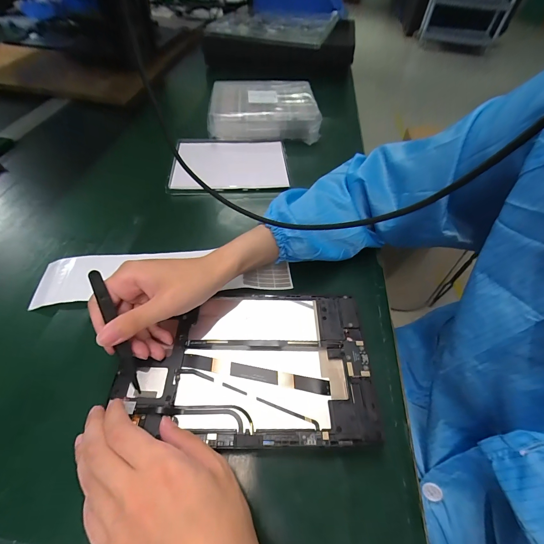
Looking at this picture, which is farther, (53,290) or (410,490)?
(53,290)

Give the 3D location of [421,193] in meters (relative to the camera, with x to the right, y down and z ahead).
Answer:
(0.158, -0.083, 0.304)

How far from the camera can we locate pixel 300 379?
271 mm

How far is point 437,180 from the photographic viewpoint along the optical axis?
290 millimetres

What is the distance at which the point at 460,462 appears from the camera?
28.7cm

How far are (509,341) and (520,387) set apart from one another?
4.0 centimetres

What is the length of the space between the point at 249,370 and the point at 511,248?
24.5 centimetres

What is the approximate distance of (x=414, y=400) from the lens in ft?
1.31

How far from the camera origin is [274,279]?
37.1 centimetres

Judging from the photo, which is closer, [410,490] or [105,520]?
[105,520]

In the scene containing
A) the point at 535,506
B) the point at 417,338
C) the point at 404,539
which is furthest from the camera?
the point at 417,338

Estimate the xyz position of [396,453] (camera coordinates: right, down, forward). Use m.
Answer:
(0.111, 0.161, 0.254)

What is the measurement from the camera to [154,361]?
273 mm

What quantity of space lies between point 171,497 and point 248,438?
75mm

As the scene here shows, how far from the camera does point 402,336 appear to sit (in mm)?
545

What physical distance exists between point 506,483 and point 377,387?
0.387 feet

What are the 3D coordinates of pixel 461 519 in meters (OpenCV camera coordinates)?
(0.205, 0.268, 0.310)

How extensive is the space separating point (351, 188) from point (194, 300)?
233 mm

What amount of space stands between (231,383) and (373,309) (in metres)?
0.19

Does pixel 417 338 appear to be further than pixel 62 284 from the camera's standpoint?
Yes

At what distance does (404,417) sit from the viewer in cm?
27.4

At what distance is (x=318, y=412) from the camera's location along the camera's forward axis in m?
0.25

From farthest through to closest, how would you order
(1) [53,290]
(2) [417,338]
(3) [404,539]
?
1. (2) [417,338]
2. (1) [53,290]
3. (3) [404,539]
